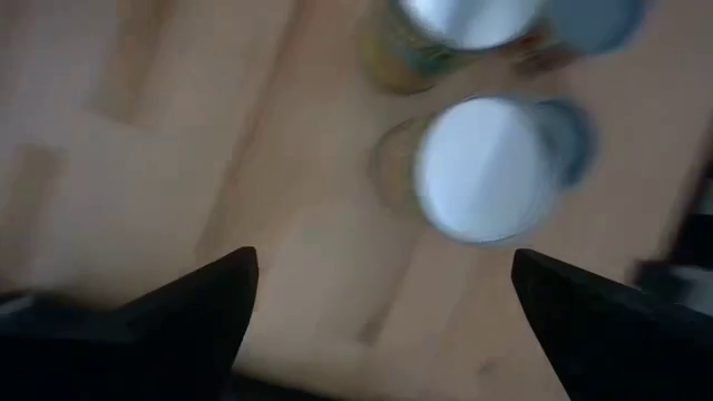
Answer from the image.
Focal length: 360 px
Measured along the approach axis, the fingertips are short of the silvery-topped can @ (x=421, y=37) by 7.2 cm.
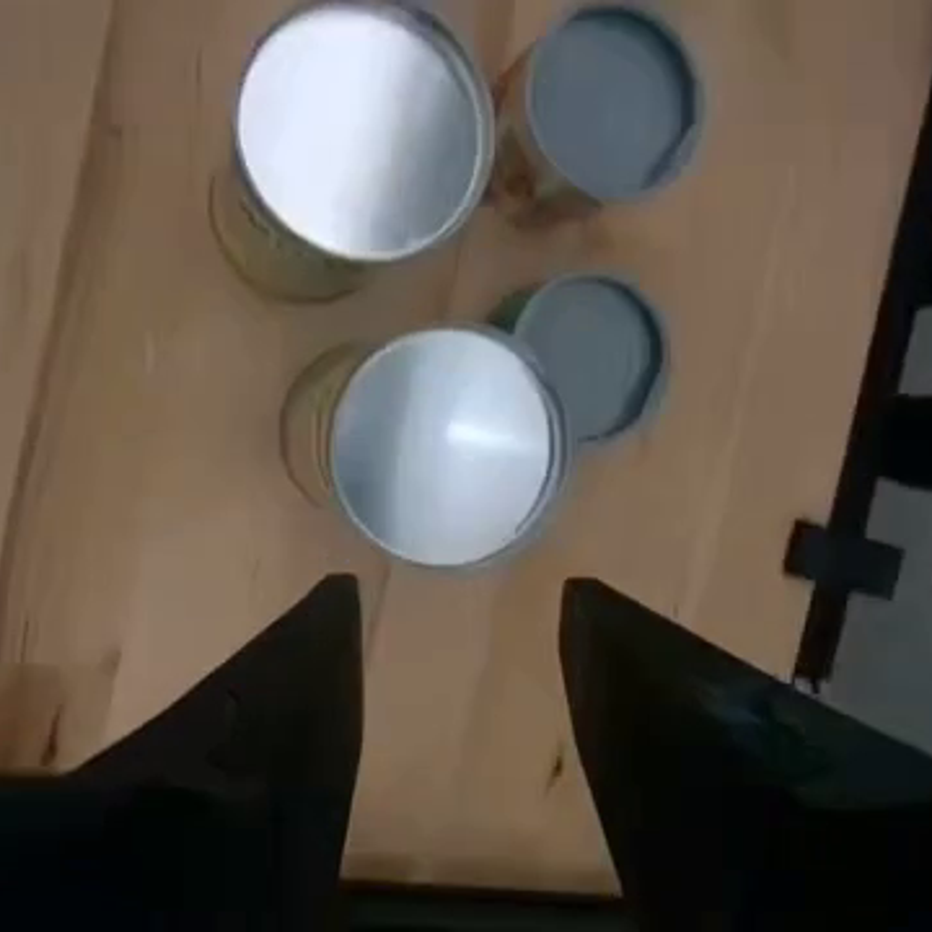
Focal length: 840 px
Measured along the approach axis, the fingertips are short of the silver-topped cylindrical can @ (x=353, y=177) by 13.1 cm.
